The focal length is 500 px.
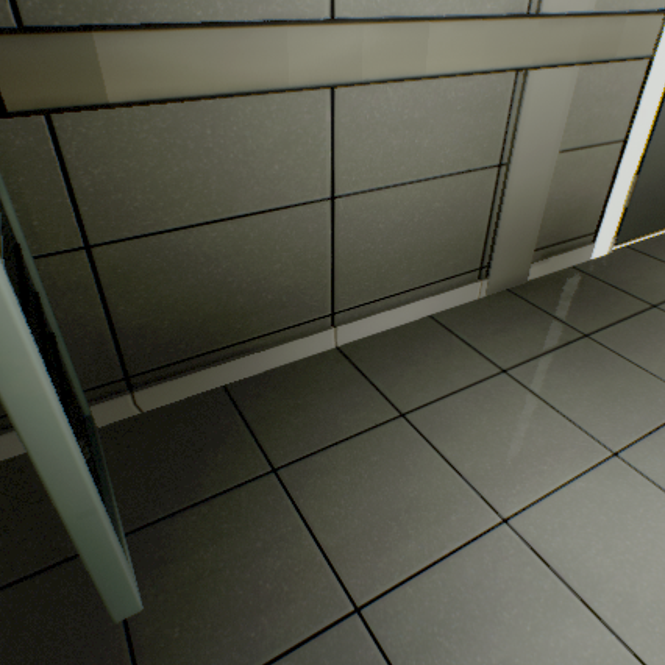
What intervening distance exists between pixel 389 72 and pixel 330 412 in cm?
116

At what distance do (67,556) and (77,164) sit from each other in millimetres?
1051

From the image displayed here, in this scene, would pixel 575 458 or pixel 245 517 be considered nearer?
pixel 245 517

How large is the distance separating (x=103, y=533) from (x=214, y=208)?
0.98 meters

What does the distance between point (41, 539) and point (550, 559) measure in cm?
140

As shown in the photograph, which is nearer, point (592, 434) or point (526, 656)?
point (526, 656)

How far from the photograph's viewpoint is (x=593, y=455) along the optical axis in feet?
5.36

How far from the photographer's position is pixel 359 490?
5.00ft

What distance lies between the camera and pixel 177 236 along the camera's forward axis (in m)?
1.57

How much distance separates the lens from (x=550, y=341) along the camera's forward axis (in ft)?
7.09

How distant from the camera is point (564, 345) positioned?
213 cm

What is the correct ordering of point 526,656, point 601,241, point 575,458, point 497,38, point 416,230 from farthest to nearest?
point 601,241
point 416,230
point 497,38
point 575,458
point 526,656

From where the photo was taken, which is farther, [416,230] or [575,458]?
[416,230]

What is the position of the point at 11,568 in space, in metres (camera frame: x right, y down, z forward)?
(-0.84, 0.62, 1.33)

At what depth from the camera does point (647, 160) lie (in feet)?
8.54

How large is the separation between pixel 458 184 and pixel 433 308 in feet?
1.87

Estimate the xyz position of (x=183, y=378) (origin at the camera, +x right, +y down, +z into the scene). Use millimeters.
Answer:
(-541, 167, 1827)

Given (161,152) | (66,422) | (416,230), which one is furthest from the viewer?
(416,230)

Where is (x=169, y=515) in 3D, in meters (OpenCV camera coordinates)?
(-0.47, 0.53, 1.46)

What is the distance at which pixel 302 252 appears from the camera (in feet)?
6.01

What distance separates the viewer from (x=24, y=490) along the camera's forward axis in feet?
5.04

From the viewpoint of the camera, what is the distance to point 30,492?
60.3 inches

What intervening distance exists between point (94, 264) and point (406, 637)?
1313 millimetres
